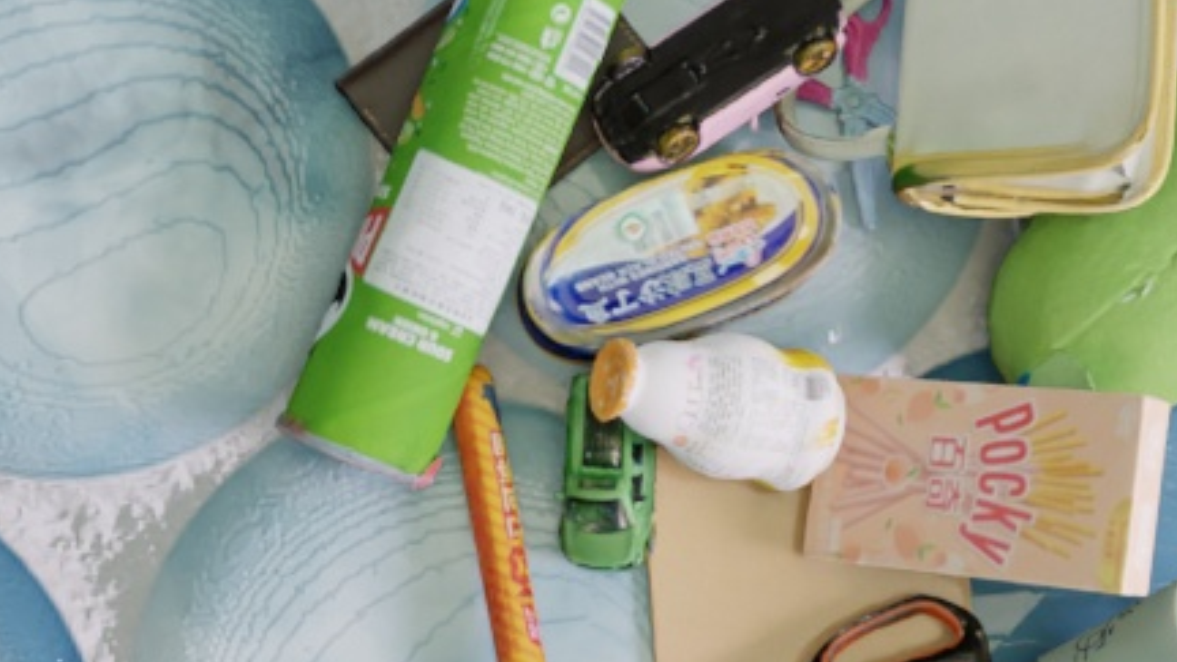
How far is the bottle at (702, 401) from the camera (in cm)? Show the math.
Opposite edges: (589, 380), (845, 429)
Physical span ≈ 11.2 cm
Apparent span = √((845 - 589)² + (429 - 380)²) = 261 px
Focal length ≈ 2500 px
Depth = focal length × physical span / apparent span = 2500 × 11.2 / 261 = 107.3 cm
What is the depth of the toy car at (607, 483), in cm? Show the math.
Opposite edges: (586, 372), (575, 564)
Physical span ≈ 8.5 cm
Apparent span = √((586 - 575)² + (564 - 372)²) = 192 px
Depth = focal length × physical span / apparent span = 2500 × 8.5 / 192 = 110.7 cm
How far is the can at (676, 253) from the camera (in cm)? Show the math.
Opposite edges: (520, 307), (832, 200)
Physical span ≈ 14.6 cm
Apparent span = √((832 - 520)² + (307 - 200)²) = 330 px
Depth = focal length × physical span / apparent span = 2500 × 14.6 / 330 = 110.6 cm
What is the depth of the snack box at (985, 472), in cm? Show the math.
Opposite edges: (807, 490), (1156, 527)
Physical span ≈ 15.1 cm
Apparent span = √((1156 - 807)² + (527 - 490)²) = 351 px
Depth = focal length × physical span / apparent span = 2500 × 15.1 / 351 = 107.5 cm
